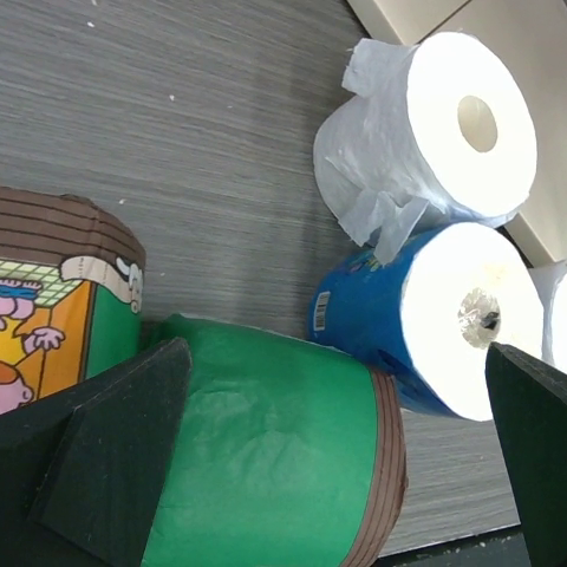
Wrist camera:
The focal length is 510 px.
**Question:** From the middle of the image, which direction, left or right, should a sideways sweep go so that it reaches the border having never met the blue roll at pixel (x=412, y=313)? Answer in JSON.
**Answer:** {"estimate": "left"}

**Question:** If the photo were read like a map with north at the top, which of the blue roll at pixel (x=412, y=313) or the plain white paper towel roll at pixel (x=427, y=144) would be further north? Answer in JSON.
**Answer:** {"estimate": "the plain white paper towel roll"}

